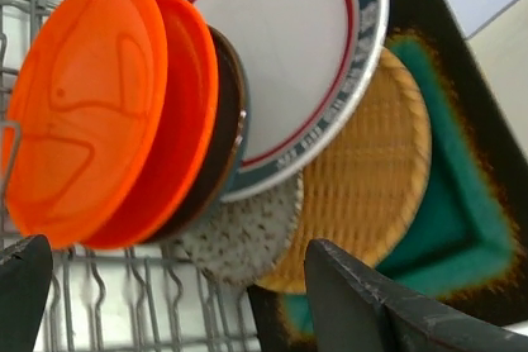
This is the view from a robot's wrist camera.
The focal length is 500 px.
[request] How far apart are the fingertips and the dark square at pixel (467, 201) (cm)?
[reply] 19.1 centimeters
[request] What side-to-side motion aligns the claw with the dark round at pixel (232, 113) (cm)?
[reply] right by 2.5 centimeters
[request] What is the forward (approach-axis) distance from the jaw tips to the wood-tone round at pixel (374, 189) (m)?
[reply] 0.111 meters
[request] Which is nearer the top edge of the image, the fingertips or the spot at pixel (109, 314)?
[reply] the fingertips
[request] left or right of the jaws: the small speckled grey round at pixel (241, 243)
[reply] right
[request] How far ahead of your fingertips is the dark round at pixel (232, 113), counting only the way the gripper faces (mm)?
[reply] 116 millimeters
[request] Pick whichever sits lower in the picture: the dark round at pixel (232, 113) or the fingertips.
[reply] the fingertips
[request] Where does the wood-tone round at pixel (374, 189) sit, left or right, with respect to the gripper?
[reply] right
